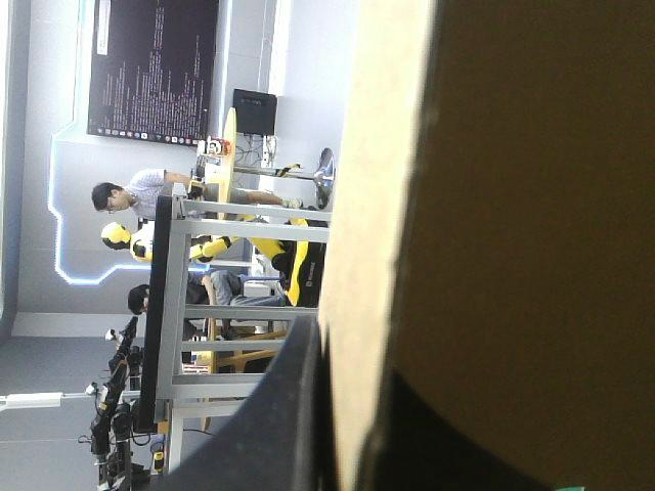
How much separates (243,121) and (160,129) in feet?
3.040

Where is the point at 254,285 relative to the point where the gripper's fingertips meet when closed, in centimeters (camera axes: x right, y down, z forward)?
(-60.1, 53.9, 427.2)

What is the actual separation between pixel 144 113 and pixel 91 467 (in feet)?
11.519

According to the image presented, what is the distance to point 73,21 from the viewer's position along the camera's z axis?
201.80 inches

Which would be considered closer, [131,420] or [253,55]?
[131,420]

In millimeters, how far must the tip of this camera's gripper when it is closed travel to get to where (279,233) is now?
1588

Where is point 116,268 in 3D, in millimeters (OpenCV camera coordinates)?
(-2315, 539, 5689)

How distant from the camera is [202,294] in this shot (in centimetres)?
445.1

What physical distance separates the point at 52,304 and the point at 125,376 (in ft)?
13.452

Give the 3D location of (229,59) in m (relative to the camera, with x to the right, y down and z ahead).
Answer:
(-1.011, -1.738, 5.489)

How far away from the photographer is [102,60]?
523.7 cm

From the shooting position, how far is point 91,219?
18.096 ft

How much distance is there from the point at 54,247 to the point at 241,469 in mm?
6139

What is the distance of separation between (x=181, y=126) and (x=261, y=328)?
276.3 cm

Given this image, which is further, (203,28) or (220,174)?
(203,28)

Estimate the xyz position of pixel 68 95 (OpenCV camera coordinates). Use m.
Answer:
(-2.610, -1.278, 5.227)

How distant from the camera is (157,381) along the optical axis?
176.0 cm

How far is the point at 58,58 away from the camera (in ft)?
16.902

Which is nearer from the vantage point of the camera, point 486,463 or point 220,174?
point 486,463

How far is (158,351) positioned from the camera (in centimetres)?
175.5

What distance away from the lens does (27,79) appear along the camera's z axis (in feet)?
16.836

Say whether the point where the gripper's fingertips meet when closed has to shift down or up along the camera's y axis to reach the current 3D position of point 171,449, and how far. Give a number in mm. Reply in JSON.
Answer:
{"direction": "down", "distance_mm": 827}

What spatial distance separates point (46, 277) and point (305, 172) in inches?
130.78

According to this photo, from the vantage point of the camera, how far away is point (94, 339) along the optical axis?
5.452m

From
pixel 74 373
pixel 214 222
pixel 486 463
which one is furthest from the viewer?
pixel 74 373

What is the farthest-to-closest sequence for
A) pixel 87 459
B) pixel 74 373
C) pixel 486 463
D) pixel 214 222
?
pixel 74 373
pixel 87 459
pixel 214 222
pixel 486 463

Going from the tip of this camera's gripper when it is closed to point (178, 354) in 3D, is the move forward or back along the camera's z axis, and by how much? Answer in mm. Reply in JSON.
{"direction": "forward", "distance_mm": 1720}
